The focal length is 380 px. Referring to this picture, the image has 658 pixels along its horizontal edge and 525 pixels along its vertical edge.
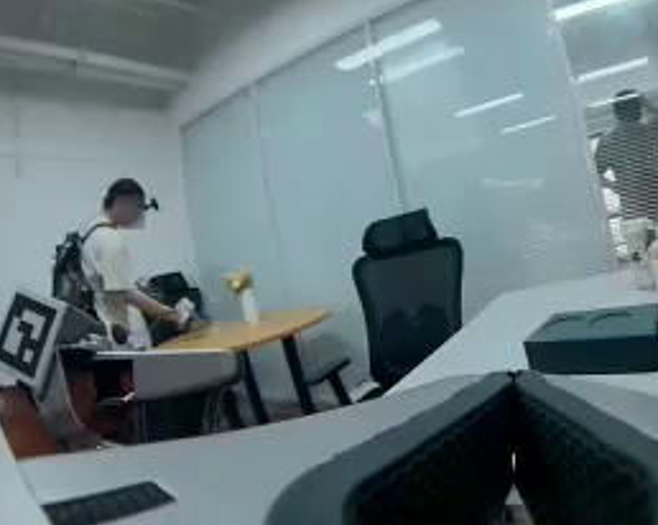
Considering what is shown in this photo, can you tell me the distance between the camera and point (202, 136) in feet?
11.348

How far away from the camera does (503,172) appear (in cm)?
172.8

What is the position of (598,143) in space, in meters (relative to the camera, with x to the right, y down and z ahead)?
(1.182, -0.521, 1.380)

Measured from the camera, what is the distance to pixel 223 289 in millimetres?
3477

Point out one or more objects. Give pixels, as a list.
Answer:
- person (110, 266)

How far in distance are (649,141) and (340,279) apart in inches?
77.34

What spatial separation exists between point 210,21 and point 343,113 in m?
1.917

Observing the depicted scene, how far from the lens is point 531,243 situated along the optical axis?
1.698 m

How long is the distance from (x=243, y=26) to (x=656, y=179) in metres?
3.191

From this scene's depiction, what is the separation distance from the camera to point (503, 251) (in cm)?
180.6

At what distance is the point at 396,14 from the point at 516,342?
2040mm

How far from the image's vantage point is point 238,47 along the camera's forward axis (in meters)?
3.020

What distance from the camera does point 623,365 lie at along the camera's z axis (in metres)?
0.492

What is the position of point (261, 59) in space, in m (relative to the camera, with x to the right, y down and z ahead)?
(-0.602, -1.470, 2.839)

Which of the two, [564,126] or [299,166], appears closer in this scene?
[564,126]

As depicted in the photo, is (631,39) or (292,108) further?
(292,108)

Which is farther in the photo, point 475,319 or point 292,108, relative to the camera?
point 292,108

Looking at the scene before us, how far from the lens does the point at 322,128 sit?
248.7 cm
